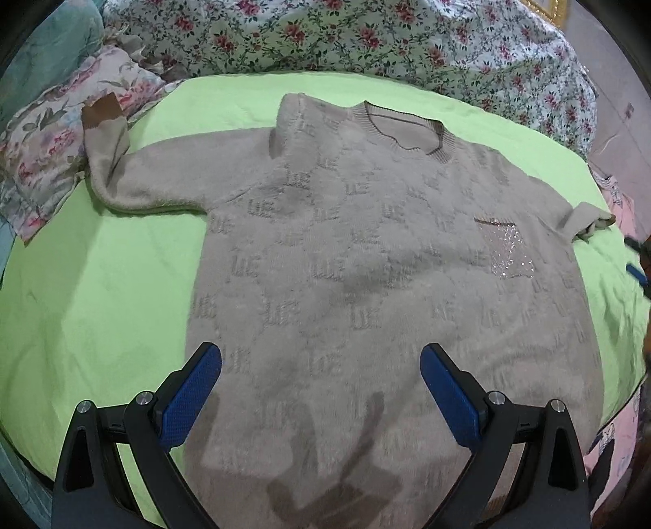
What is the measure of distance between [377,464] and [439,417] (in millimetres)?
57

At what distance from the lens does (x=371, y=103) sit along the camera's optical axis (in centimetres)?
34.9

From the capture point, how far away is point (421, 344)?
17.5cm

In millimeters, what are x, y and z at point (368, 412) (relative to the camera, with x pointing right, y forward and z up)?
(32, 151, -94)

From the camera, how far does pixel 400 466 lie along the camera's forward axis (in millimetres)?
131

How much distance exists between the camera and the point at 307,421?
14.6 cm

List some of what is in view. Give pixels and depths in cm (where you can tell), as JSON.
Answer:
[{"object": "beige fuzzy knitted sweater", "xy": [366, 252], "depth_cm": 20.6}, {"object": "lime-green bed sheet", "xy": [102, 293]}, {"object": "floral pillow", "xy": [45, 151]}, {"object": "sequinned chest pocket", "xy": [505, 248], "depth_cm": 24.1}]

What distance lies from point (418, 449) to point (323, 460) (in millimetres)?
68

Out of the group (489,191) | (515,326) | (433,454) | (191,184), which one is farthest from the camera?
(489,191)

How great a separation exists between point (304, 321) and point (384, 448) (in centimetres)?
11.0

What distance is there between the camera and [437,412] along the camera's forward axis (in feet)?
0.498

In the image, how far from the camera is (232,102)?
0.322 meters

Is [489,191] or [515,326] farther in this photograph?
[489,191]

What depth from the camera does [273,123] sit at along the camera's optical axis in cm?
30.8

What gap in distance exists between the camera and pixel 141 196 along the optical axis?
22.9 centimetres

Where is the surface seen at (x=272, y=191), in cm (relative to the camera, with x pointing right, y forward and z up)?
(-4.9, 24.0, 8.2)

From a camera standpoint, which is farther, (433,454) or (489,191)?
(489,191)

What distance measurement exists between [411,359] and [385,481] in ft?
0.310
